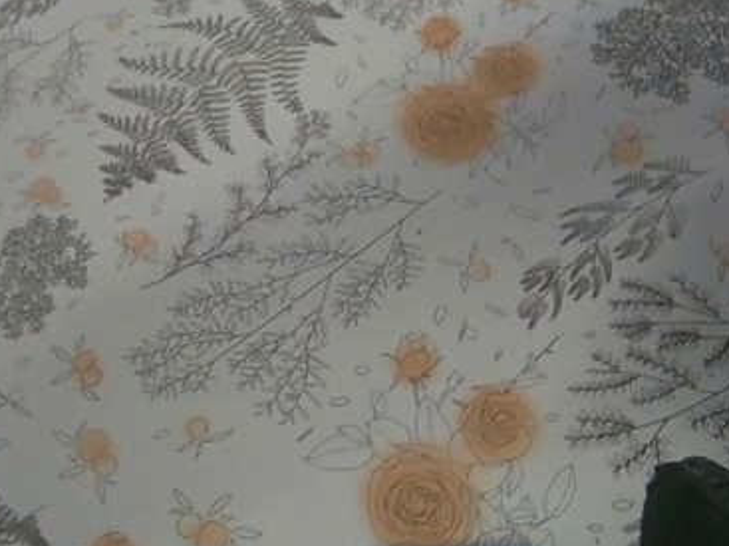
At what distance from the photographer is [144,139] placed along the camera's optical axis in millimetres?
407

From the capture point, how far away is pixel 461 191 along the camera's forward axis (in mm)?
388

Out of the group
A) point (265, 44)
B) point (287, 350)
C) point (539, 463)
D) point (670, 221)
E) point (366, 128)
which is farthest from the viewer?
point (265, 44)

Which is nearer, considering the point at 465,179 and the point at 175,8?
the point at 465,179

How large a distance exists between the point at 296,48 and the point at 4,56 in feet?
0.53

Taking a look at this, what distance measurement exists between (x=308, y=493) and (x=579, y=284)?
13.7 centimetres

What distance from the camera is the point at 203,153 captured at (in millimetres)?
403

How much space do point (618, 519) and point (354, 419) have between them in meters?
0.10

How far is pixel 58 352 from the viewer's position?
356mm

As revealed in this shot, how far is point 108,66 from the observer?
43.0 centimetres

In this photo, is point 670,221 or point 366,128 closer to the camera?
point 670,221

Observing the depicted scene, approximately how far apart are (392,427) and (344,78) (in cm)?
17.5

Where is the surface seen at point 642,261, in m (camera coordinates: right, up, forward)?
(0.109, 0.006, 0.370)

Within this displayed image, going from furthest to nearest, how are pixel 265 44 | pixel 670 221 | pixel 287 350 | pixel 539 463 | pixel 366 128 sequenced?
pixel 265 44 → pixel 366 128 → pixel 670 221 → pixel 287 350 → pixel 539 463

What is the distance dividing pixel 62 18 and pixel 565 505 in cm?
34.6

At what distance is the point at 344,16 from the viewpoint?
0.44 metres

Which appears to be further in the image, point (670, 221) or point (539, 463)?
point (670, 221)

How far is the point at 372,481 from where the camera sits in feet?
1.08

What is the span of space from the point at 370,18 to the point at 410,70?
41 mm

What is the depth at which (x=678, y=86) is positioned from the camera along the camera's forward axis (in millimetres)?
411

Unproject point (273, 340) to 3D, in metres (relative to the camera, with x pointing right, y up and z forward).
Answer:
(-0.039, -0.027, 0.357)

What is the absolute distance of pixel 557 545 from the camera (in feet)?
1.05

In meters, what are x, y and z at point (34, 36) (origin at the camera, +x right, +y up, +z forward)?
(-0.181, 0.130, 0.444)
